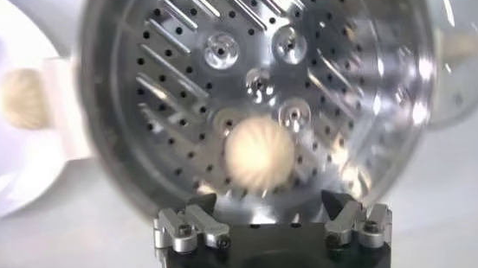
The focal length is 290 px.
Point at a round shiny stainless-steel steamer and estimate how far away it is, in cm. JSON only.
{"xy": [213, 49], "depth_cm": 28.1}
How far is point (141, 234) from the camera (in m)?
0.458
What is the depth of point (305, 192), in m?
0.316
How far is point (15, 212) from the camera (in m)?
0.408
